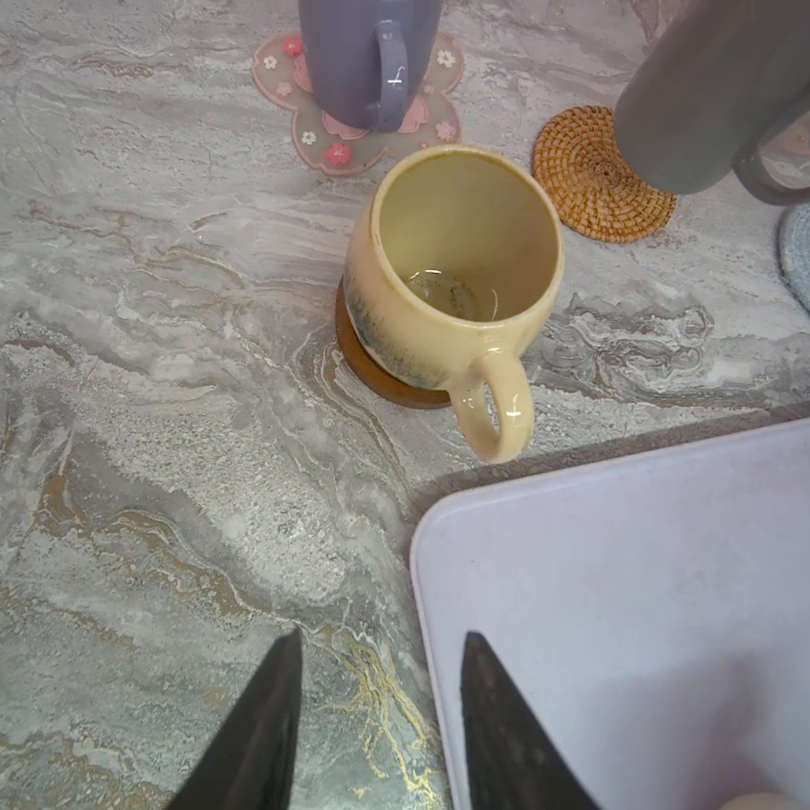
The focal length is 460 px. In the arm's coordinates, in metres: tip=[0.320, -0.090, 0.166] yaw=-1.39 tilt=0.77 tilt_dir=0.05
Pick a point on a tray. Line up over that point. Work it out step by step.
Tray: at (748, 605)
Going straight down, the gripper lands at: (346, 589)
Error right in the picture ≈ 0.231 m
Error up in the picture ≈ -0.012 m
Picture right, in the arm's axes = (cos(yaw), sin(yaw)) = (cos(-1.39), sin(-1.39)) = (0.180, -0.984)
Picture up, in the arm's axes = (-sin(yaw), cos(yaw)) = (0.984, 0.180)
Move = error right × picture right + error up × picture up = 0.231 × (0.180, -0.984) + (-0.012) × (0.984, 0.180) = (0.030, -0.229) m
Goal = tip + move = (0.320, -0.090) + (0.030, -0.229) = (0.350, -0.319) m
Length of the move = √(0.030² + (-0.229)²) = 0.231 m
Lined up before the move (within 0.02 m)? 0.231 ≥ 0.02, so no
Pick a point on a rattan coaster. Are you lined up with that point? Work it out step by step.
Rattan coaster: at (609, 206)
Going straight down, the gripper lands at: (346, 589)
Error right in the picture ≈ 0.180 m
Error up in the picture ≈ 0.233 m
Picture right, in the arm's axes = (cos(yaw), sin(yaw)) = (cos(-1.39), sin(-1.39)) = (0.180, -0.984)
Picture up, in the arm's axes = (-sin(yaw), cos(yaw)) = (0.984, 0.180)
Move = error right × picture right + error up × picture up = 0.180 × (0.180, -0.984) + 0.233 × (0.984, 0.180) = (0.262, -0.135) m
Goal = tip + move = (0.320, -0.090) + (0.262, -0.135) = (0.582, -0.225) m
Length of the move = √(0.262² + (-0.135)²) = 0.295 m
Lined up (within 0.02 m)? 0.295 ≥ 0.02, so no
